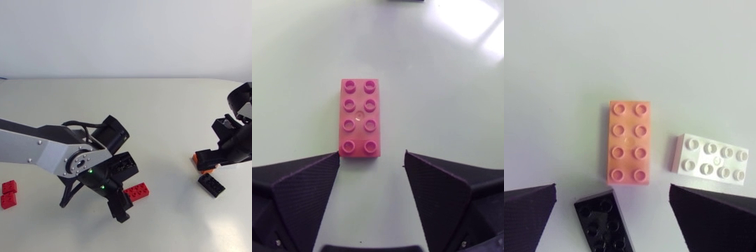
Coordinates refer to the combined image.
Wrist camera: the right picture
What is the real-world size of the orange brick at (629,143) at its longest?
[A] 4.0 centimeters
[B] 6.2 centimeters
[B] 6.2 centimeters

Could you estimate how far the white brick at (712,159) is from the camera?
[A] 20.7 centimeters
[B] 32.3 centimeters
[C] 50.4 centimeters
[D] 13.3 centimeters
[D] 13.3 centimeters

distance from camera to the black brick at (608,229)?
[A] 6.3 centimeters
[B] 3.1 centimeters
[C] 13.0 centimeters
[C] 13.0 centimeters

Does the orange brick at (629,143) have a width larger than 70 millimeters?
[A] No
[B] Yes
[A] No

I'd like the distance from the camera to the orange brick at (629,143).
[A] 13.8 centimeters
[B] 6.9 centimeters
[A] 13.8 centimeters

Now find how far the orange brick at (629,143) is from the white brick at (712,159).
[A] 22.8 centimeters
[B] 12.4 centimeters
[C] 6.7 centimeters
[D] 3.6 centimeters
[C] 6.7 centimeters

